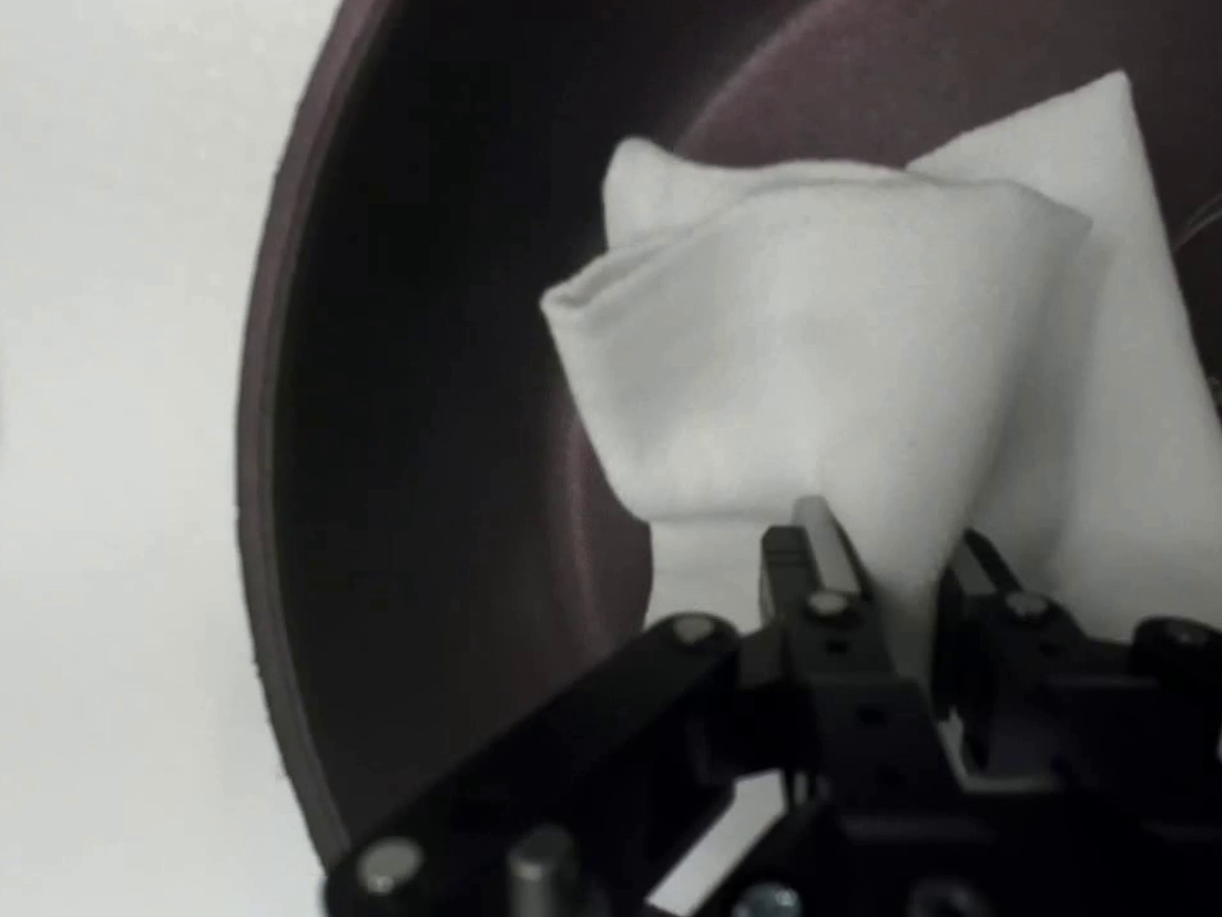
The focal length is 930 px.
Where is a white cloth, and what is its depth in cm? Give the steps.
Position in the image: (882, 339)
Edge pixels: (598, 451), (1199, 369)
Size in the image = √((1199 - 598)² + (451 - 369)²) = 607 px
Real size ≈ 10.6 cm
Depth = focal length · real size / size in the image = 930 · 10.6 / 607 = 16.2 cm
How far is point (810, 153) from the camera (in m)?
0.182
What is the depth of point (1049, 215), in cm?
14.5
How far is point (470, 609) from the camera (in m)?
0.194
